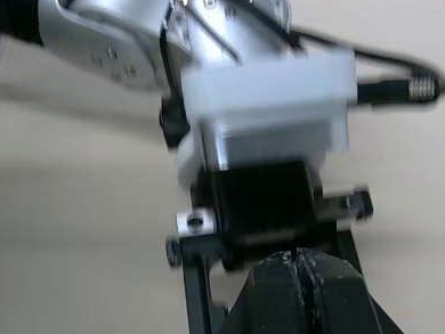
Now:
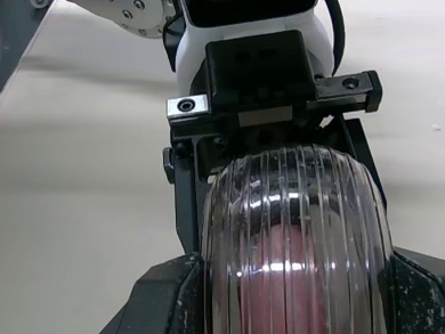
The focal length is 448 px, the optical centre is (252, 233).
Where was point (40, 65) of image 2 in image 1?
[9, 95]
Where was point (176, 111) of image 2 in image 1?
[185, 226]
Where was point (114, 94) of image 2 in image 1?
[93, 133]
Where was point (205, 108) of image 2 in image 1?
[214, 227]
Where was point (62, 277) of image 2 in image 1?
out of view
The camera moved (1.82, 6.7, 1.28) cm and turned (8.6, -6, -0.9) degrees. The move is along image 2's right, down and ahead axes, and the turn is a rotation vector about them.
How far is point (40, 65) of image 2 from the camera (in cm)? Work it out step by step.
Match in image 1: (9, 95)
Lens distortion: small
Without the rotation = (9, 95) rotated by (-8.6, 6, 0.9) degrees = (75, 168)
Shift in y = 168 - 65 = 103 px
Pixels from centre = 168 - 233 = -65 px
Depth = (focal length * move down - pixels from centre * move ahead) / shift = (448 * 6.7 - (-65) * 1.28) / 103 = (3001.6 - (-83.2)) / 103 = 3084.8 / 103 = 29.9 cm
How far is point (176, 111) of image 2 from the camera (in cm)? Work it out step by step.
Match in image 1: (185, 226)
Lens distortion: small
Without the rotation = (185, 226) rotated by (-8.6, 6, 0.9) degrees = (232, 293)
Shift in y = 293 - 111 = 182 px
Pixels from centre = 293 - 233 = 60 px
Depth = (focal length * move down - pixels from centre * move ahead) / shift = (448 * 6.7 - 60 * 1.28) / 182 = (3001.6 - 76.8) / 182 = 2924.8 / 182 = 16.1 cm
